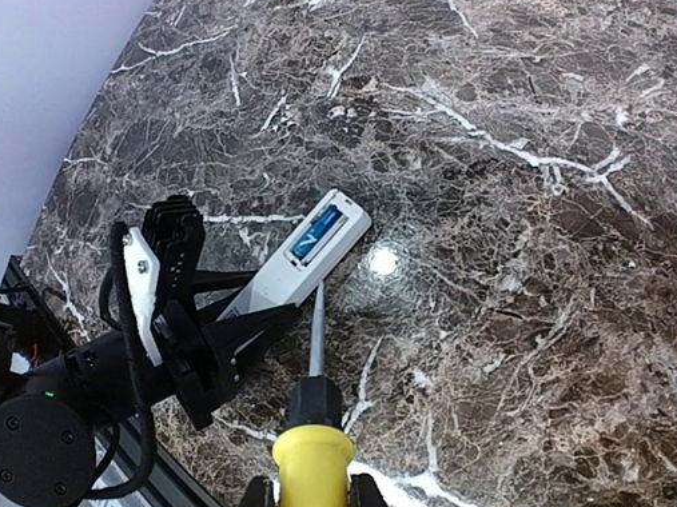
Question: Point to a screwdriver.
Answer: x=313, y=468

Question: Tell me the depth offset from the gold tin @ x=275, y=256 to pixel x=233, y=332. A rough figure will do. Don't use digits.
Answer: not in view

